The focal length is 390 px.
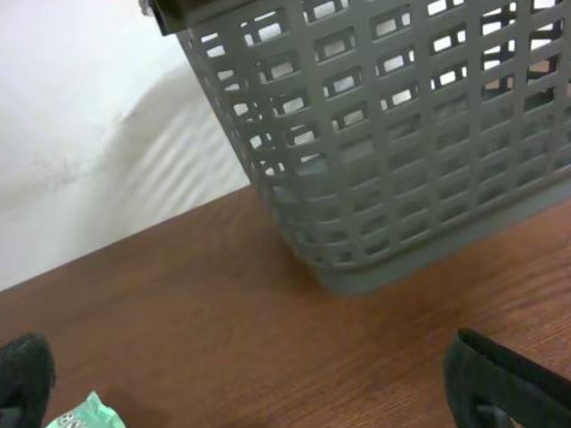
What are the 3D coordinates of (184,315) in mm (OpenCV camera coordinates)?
(-106, 106, 400)

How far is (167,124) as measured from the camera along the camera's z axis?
555mm

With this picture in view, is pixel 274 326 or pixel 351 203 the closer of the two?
pixel 351 203

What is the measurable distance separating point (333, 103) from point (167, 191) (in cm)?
41.5

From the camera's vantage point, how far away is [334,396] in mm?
276

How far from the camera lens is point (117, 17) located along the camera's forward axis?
48.8cm

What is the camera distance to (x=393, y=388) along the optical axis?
269 mm

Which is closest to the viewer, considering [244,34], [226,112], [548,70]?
[244,34]

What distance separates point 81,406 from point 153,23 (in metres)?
0.455

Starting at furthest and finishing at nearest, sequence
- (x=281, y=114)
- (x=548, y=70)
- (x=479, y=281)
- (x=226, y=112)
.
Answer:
(x=479, y=281) → (x=548, y=70) → (x=226, y=112) → (x=281, y=114)

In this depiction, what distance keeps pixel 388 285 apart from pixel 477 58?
19.1cm

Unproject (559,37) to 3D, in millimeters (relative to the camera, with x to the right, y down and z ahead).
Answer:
(184, -118, 274)

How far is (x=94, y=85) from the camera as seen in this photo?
51.0cm

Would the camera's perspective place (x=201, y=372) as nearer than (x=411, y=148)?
No

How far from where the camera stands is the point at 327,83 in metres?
0.239

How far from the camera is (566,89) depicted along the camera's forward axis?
302 millimetres

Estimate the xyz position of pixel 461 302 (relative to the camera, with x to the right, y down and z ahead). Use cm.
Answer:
(13.7, 6.9, 31.4)

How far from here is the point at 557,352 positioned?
25.9cm

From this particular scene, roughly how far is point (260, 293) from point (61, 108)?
0.375 metres

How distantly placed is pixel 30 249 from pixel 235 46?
52.7 centimetres

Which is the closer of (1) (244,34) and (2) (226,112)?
(1) (244,34)

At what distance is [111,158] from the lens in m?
0.551

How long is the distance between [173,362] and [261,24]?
0.288m
